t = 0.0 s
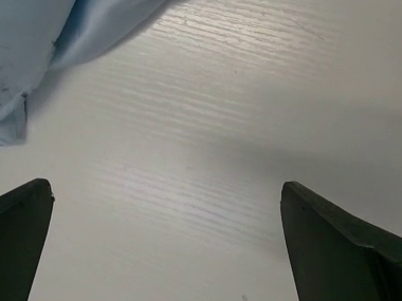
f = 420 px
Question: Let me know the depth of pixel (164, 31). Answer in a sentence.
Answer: The camera depth at pixel (164, 31) is 227 millimetres.

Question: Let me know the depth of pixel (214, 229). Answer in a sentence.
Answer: From the viewpoint of this photo, pixel (214, 229) is 248 millimetres away.

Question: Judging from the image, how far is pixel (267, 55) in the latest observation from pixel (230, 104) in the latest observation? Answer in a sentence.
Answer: The Euclidean distance from pixel (267, 55) in the latest observation to pixel (230, 104) in the latest observation measures 32 millimetres.

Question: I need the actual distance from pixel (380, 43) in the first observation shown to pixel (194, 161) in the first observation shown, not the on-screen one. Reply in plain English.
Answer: Straight-line distance, pixel (380, 43) in the first observation shown to pixel (194, 161) in the first observation shown: 114 millimetres.

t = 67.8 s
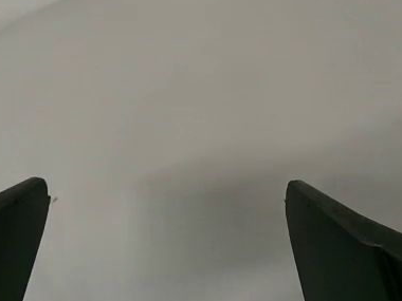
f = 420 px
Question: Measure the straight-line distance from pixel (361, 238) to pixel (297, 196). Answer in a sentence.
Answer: From pixel (361, 238) to pixel (297, 196) it is 45 millimetres.

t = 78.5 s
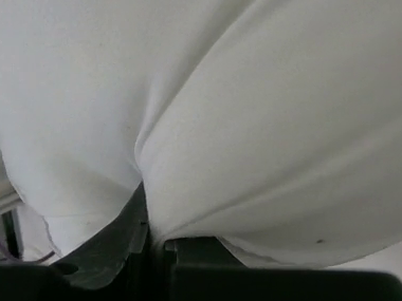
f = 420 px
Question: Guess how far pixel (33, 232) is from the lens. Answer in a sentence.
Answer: From the look of it, pixel (33, 232) is 868 millimetres from the camera.

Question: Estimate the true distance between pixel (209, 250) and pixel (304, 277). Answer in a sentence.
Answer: Pixel (209, 250) and pixel (304, 277) sit about 52 millimetres from each other.

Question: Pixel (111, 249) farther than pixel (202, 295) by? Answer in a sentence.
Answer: The depth of pixel (111, 249) minus the depth of pixel (202, 295) comes out to 52 millimetres.

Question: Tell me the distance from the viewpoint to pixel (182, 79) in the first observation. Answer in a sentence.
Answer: The distance from the camera to pixel (182, 79) in the first observation is 231 millimetres.

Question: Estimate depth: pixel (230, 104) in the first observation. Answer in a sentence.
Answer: The estimated depth of pixel (230, 104) in the first observation from the camera is 226 millimetres.

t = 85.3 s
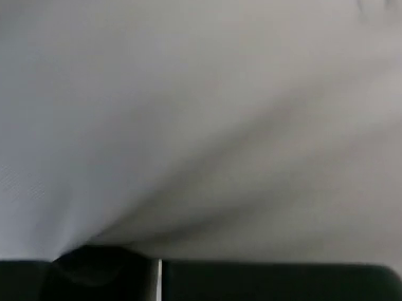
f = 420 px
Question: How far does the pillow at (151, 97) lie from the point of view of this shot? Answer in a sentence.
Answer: Along the camera's viewing axis, the pillow at (151, 97) is 135 millimetres out.

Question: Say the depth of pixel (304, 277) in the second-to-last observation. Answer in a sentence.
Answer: The distance between the lens and pixel (304, 277) in the second-to-last observation is 34 millimetres.

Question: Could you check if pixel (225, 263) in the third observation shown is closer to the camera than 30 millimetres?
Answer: nope

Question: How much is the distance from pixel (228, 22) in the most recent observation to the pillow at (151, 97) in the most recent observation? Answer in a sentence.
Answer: Taking depth into account, pixel (228, 22) in the most recent observation and the pillow at (151, 97) in the most recent observation are 36 millimetres apart.

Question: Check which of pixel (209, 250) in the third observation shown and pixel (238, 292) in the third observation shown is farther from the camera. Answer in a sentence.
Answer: Comparing pixel (209, 250) in the third observation shown with pixel (238, 292) in the third observation shown, the object at greater depth is pixel (209, 250) in the third observation shown.

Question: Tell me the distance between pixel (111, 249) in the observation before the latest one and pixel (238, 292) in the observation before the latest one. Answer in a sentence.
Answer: From pixel (111, 249) in the observation before the latest one to pixel (238, 292) in the observation before the latest one it is 56 millimetres.

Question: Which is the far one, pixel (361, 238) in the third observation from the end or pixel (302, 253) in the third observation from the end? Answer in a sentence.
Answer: Of pixel (361, 238) in the third observation from the end and pixel (302, 253) in the third observation from the end, the camera is farther from pixel (302, 253) in the third observation from the end.

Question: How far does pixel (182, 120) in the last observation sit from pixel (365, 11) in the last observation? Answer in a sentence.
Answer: The direct distance between pixel (365, 11) in the last observation and pixel (182, 120) in the last observation works out to 76 millimetres.

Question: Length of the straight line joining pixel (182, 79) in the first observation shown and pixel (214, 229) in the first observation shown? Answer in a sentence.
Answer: Measured in 3D, the distance from pixel (182, 79) in the first observation shown to pixel (214, 229) in the first observation shown is 90 millimetres.

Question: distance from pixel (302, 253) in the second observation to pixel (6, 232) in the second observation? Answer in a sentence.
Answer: The straight-line distance between pixel (302, 253) in the second observation and pixel (6, 232) in the second observation is 89 millimetres.

